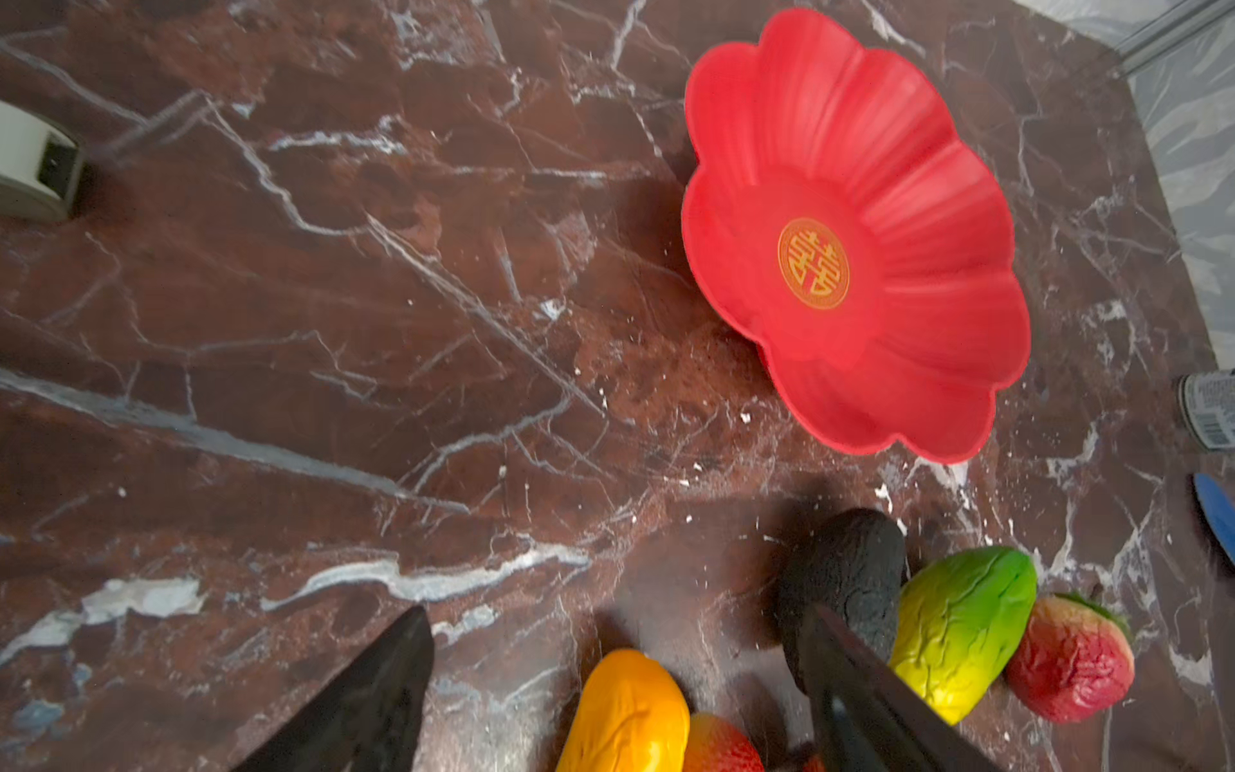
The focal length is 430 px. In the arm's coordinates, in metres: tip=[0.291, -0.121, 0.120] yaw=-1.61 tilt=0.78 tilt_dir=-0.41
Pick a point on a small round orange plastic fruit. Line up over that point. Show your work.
Small round orange plastic fruit: at (632, 716)
Where the gripper would land: (526, 568)
Offset right in the image ≈ 0.037 m
Offset up in the image ≈ -0.047 m
Image right, in the arm's axes = (cos(yaw), sin(yaw)) = (cos(-1.61), sin(-1.61)) = (-0.039, -0.999)
Image up, in the arm's axes = (-sin(yaw), cos(yaw)) = (0.999, -0.039)
Move = offset right · image right + offset up · image up = 0.037 · (-0.039, -0.999) + (-0.047) · (0.999, -0.039) = (-0.048, -0.035) m
Goal = tip + move = (0.291, -0.121) + (-0.048, -0.035) = (0.243, -0.156) m
Length of the move = √((-0.048)² + (-0.035)²) = 0.059 m
Lined up before moving (within 0.02 m)? 0.059 ≥ 0.02, so no
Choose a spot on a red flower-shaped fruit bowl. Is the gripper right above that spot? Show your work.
Red flower-shaped fruit bowl: at (846, 220)
Where the gripper would land: (526, 568)
Offset right in the image ≈ 0.213 m
Offset up in the image ≈ 0.208 m
Image right, in the arm's axes = (cos(yaw), sin(yaw)) = (cos(-1.61), sin(-1.61)) = (-0.039, -0.999)
Image up, in the arm's axes = (-sin(yaw), cos(yaw)) = (0.999, -0.039)
Move = offset right · image right + offset up · image up = 0.213 · (-0.039, -0.999) + 0.208 · (0.999, -0.039) = (0.199, -0.221) m
Goal = tip + move = (0.291, -0.121) + (0.199, -0.221) = (0.490, -0.342) m
Length of the move = √(0.199² + (-0.221)²) = 0.297 m
Lined up (within 0.02 m)? 0.297 ≥ 0.02, so no
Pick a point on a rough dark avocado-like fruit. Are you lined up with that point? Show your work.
Rough dark avocado-like fruit: at (842, 569)
Where the gripper would land: (526, 568)
Offset right in the image ≈ 0.142 m
Offset up in the image ≈ -0.002 m
Image right, in the arm's axes = (cos(yaw), sin(yaw)) = (cos(-1.61), sin(-1.61)) = (-0.039, -0.999)
Image up, in the arm's axes = (-sin(yaw), cos(yaw)) = (0.999, -0.039)
Move = offset right · image right + offset up · image up = 0.142 · (-0.039, -0.999) + (-0.002) · (0.999, -0.039) = (-0.008, -0.142) m
Goal = tip + move = (0.291, -0.121) + (-0.008, -0.142) = (0.283, -0.263) m
Length of the move = √((-0.008)² + (-0.142)²) = 0.142 m
Lined up (within 0.02 m)? 0.142 ≥ 0.02, so no
